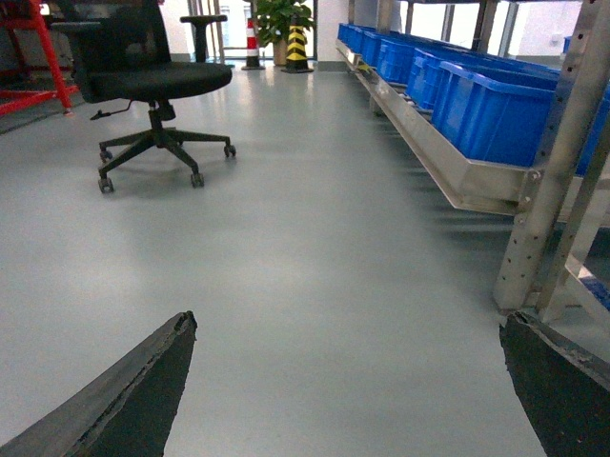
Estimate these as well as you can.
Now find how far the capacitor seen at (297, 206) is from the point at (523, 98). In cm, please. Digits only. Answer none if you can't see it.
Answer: none
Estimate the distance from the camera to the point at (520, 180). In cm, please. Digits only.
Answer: 80.6
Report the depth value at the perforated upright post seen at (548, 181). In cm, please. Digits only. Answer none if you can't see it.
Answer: 73.9
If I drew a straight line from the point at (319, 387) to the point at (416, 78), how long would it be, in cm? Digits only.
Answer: 111.2
